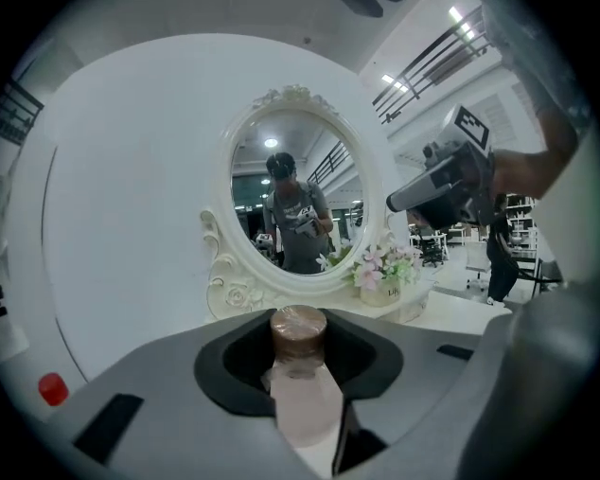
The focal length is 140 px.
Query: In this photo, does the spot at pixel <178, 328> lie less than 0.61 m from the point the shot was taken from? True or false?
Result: True.
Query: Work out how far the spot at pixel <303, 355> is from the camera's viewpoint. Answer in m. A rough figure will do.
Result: 0.08 m, roughly.
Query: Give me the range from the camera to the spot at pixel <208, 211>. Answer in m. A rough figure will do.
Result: 0.31 m or so.
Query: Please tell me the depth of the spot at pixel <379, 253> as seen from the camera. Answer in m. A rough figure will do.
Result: Maybe 0.37 m.
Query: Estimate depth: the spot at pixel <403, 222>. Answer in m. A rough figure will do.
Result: Close to 0.52 m.
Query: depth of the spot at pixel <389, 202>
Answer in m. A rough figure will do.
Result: I'd say 0.17 m.
